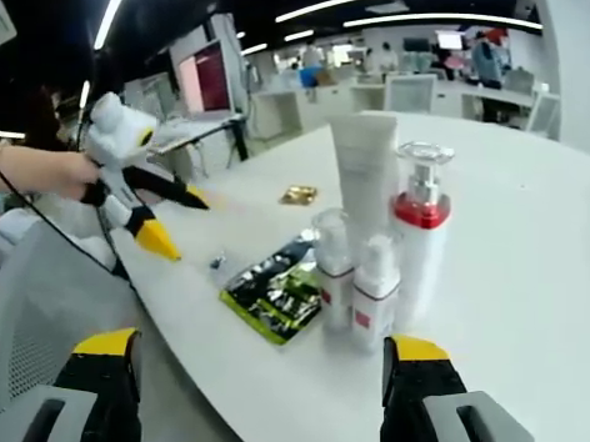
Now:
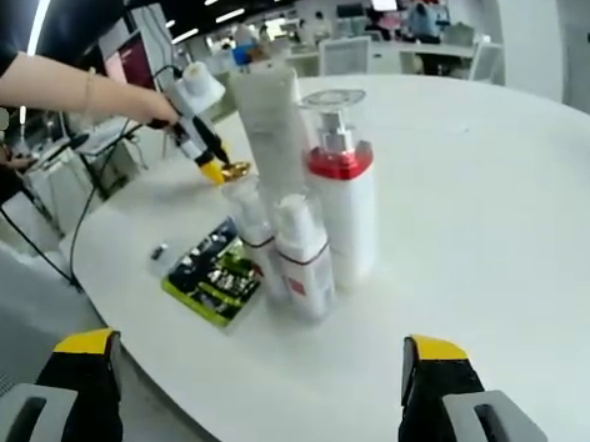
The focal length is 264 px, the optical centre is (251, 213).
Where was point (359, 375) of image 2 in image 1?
hidden
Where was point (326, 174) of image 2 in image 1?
[409, 220]
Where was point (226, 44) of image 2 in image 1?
[294, 64]
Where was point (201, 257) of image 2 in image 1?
[263, 275]
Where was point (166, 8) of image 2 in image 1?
[237, 19]
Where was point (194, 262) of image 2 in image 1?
[254, 279]
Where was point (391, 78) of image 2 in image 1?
[457, 122]
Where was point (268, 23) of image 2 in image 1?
[335, 47]
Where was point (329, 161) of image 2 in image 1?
[413, 208]
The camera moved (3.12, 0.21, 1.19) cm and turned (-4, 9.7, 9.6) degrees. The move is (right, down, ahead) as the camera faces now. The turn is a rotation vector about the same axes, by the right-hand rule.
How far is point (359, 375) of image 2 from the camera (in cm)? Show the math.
Match in image 1: hidden, so can't triangulate
Depth ≈ 15.6 cm
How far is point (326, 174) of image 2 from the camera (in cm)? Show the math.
Match in image 1: (409, 220)
Lens distortion: too large to triangulate
Depth ≈ 15.7 cm
